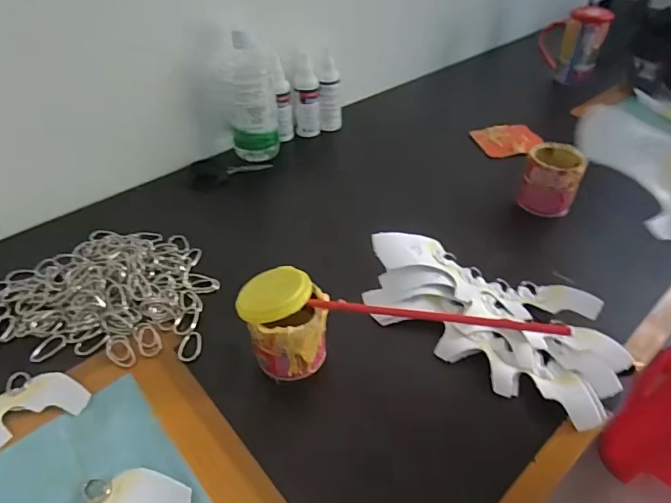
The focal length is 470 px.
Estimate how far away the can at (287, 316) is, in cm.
42.7
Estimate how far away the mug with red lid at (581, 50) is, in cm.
88.5
